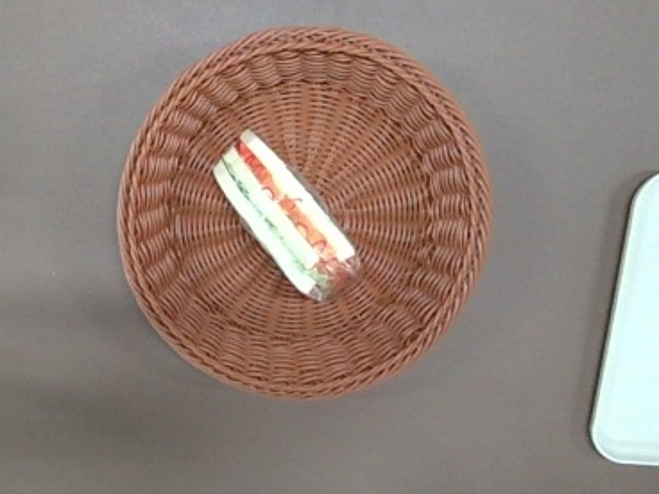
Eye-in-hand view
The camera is 60 cm above the table.
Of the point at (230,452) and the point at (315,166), the point at (230,452) is lower.
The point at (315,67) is 3 cm above the table.
